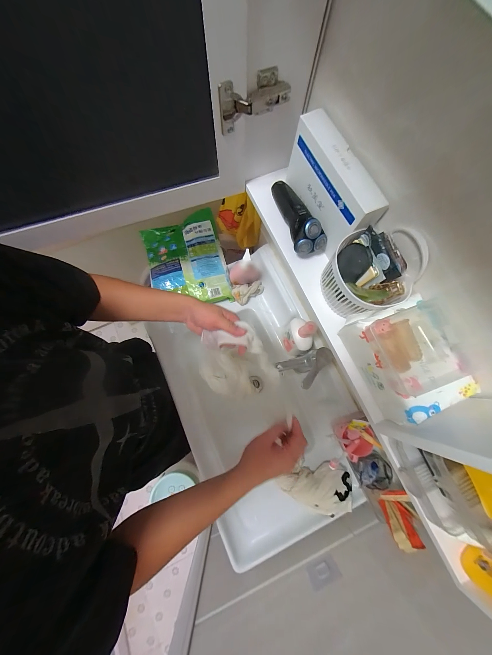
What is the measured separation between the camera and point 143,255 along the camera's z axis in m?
0.797

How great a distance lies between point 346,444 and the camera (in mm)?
543

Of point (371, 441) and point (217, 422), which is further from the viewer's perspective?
point (217, 422)

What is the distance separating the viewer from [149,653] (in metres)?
1.053

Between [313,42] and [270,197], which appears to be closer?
[313,42]

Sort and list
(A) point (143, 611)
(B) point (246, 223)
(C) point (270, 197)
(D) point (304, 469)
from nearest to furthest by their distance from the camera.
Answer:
(C) point (270, 197)
(D) point (304, 469)
(B) point (246, 223)
(A) point (143, 611)

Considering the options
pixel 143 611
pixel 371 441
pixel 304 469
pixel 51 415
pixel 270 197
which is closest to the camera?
pixel 51 415

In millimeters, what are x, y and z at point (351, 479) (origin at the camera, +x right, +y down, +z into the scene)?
(292, 424, 616)

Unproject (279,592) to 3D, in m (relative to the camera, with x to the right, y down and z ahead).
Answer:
(0.073, 0.589, 0.487)

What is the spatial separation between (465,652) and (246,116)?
2.801 ft

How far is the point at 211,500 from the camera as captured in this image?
1.197 feet

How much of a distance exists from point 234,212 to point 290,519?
0.904 meters

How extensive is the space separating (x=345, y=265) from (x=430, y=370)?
0.178 m

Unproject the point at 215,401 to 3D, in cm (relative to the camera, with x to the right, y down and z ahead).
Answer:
(-11.1, 26.5, 79.1)

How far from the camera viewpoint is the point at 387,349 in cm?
28.8

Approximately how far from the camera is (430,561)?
45.5 cm

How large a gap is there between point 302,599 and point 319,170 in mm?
812

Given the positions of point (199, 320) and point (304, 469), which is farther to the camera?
point (304, 469)

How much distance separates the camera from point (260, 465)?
1.265 feet

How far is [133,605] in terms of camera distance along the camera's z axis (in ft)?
3.731

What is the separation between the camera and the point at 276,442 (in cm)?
39.2

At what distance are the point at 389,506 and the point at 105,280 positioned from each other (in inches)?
31.06

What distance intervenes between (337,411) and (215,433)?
1.319 feet
